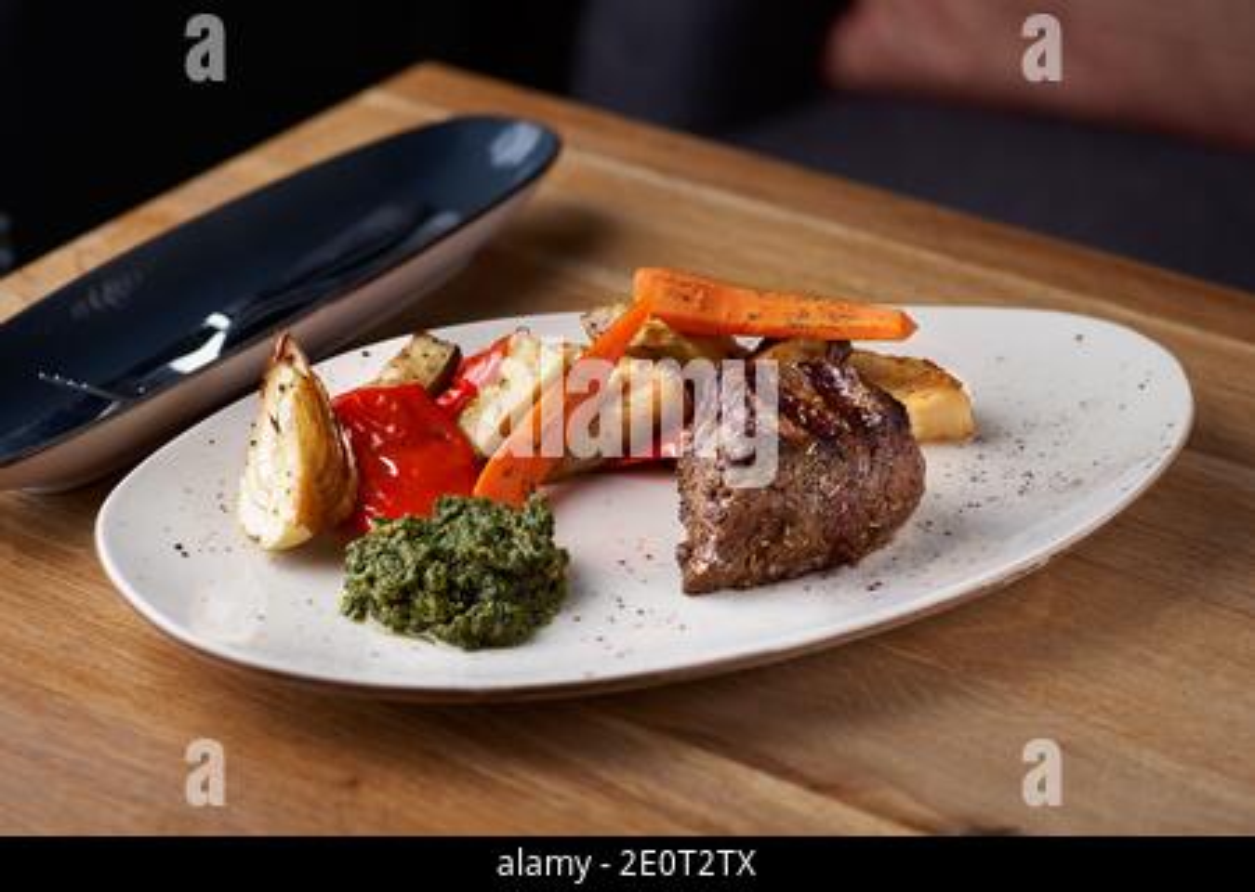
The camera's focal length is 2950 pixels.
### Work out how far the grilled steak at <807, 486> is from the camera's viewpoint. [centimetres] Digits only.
85.8

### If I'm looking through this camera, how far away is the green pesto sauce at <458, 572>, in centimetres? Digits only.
83.6

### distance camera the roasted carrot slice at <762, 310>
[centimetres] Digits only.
94.0

